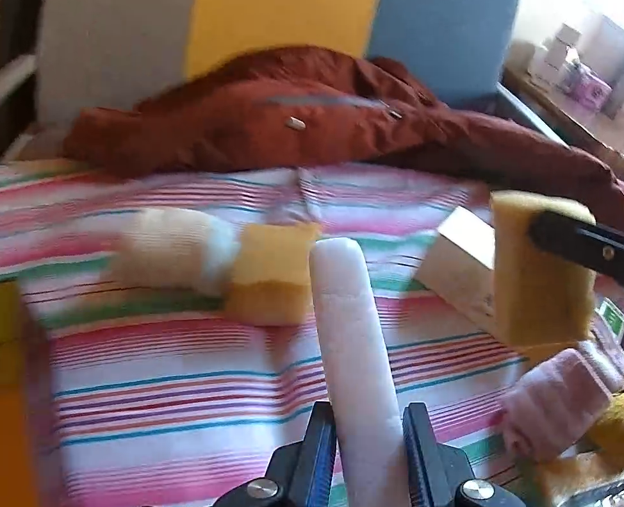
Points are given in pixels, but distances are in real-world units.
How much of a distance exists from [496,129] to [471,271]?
0.22 m

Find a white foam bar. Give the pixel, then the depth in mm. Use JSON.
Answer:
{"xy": [355, 374], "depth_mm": 107}

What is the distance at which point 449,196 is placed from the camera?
400mm

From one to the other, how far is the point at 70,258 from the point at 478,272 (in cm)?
30.3

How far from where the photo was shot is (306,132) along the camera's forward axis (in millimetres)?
336

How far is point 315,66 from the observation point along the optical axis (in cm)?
42.7

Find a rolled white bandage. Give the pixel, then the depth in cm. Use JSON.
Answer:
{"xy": [172, 249], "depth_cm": 22.7}

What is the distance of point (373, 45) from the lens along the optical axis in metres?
0.77

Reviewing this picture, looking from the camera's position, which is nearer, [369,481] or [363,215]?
[369,481]

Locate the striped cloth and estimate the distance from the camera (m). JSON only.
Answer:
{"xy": [172, 393], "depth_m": 0.201}

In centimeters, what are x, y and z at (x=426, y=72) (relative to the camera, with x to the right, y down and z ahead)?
(24.7, -42.7, 81.3)

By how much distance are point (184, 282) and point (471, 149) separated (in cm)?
32.6

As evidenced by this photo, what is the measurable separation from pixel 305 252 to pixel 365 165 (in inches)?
7.07

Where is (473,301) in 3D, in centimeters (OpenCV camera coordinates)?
(11.9, 3.4, 27.4)

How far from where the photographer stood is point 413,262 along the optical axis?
1.026ft

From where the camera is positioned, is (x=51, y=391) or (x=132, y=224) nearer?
(x=51, y=391)

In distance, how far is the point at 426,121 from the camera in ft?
1.28

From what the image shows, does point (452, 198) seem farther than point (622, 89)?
No

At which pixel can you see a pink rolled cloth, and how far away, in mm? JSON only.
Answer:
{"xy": [562, 398], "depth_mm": 186}

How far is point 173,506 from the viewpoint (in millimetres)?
158

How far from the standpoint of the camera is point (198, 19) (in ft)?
2.17
